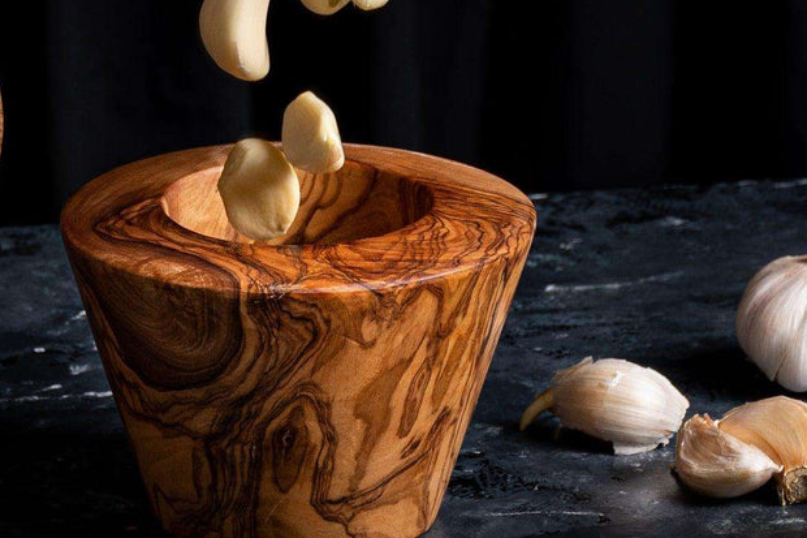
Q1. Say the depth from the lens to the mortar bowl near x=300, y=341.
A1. ~0.846 m

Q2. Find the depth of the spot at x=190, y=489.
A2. ~0.877 m

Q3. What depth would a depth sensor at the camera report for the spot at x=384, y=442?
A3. ~0.865 m

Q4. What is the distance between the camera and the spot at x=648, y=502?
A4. ~0.908 m

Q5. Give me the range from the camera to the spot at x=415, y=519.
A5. ~0.886 m

